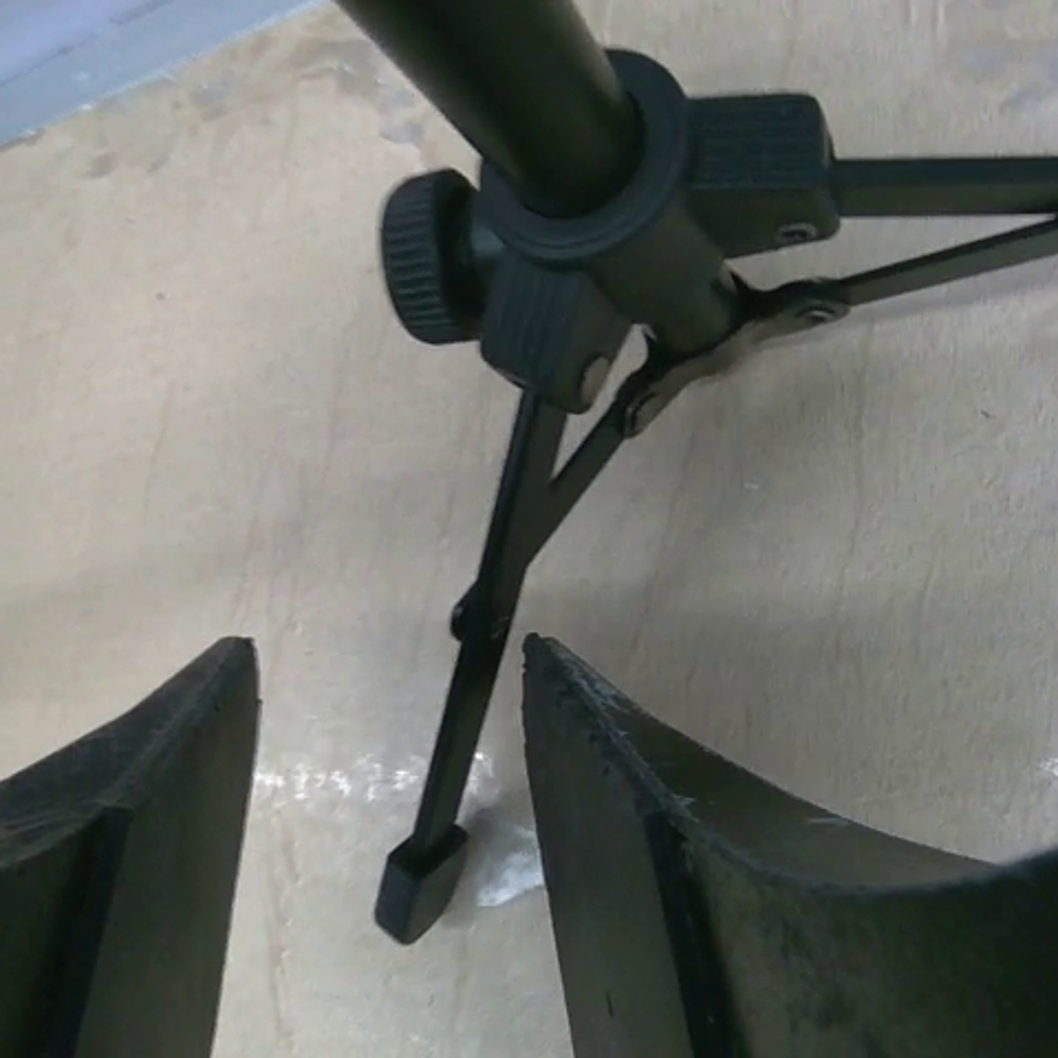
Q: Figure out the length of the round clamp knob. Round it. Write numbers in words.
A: Two centimetres.
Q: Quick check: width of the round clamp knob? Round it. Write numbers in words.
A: One centimetre.
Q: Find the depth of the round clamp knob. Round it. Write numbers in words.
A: Eleven centimetres.
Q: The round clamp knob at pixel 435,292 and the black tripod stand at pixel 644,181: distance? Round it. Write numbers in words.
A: Three centimetres.
